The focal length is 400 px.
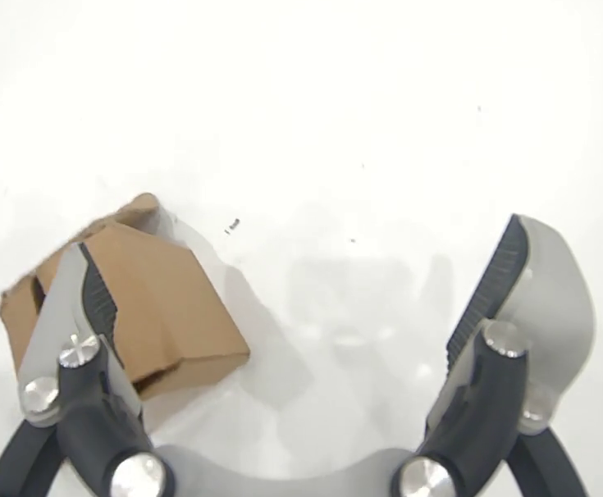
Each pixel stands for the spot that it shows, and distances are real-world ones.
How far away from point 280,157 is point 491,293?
191mm

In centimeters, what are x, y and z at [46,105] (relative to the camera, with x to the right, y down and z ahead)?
(-21.8, -12.4, 31.7)

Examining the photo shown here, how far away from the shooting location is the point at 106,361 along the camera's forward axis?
0.081 m

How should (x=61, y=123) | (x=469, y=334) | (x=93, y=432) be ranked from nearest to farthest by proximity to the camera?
(x=93, y=432), (x=469, y=334), (x=61, y=123)

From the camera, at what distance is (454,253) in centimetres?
22.6

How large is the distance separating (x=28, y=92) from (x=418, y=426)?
398 millimetres

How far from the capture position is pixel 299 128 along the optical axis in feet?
0.860

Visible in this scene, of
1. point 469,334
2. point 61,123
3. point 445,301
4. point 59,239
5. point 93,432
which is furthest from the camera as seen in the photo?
point 61,123

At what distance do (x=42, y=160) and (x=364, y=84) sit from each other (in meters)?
0.261

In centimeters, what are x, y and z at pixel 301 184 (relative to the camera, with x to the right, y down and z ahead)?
(0.3, -4.2, 25.3)

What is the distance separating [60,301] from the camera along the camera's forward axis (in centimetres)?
9.1

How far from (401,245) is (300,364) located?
88mm

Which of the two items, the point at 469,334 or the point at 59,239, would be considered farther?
the point at 59,239

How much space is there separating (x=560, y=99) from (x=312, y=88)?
149mm

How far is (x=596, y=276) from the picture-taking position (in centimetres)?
20.9

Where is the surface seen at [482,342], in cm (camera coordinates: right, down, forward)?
(3.5, 1.8, 8.0)

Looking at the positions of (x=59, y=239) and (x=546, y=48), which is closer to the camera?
(x=546, y=48)

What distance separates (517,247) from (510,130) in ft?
0.581

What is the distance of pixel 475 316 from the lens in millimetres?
93

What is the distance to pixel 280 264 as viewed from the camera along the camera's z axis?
24.4cm

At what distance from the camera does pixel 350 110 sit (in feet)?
0.845

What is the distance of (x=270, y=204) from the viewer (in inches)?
10.01

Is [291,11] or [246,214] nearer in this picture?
[246,214]
